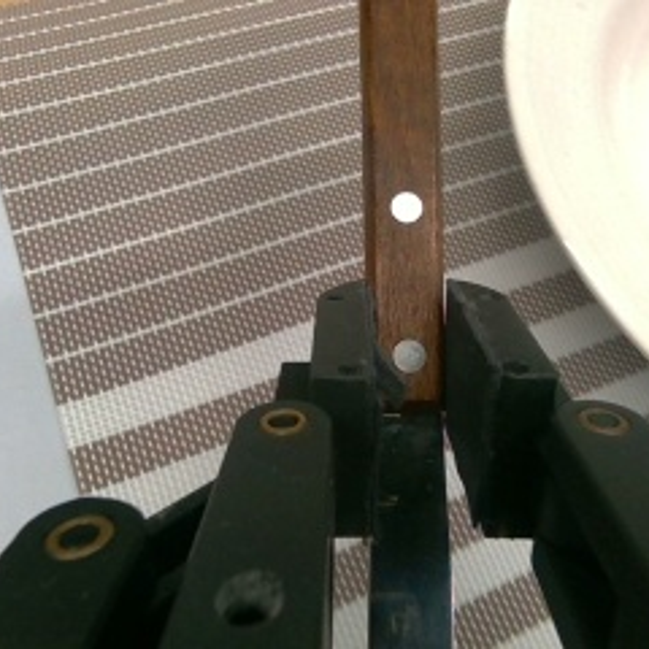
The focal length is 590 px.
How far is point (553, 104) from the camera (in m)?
0.150
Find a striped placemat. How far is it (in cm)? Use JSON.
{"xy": [171, 106], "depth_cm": 17.8}
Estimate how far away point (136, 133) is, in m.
0.174
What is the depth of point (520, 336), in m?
0.083
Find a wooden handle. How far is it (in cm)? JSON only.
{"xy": [415, 147], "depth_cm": 10.0}
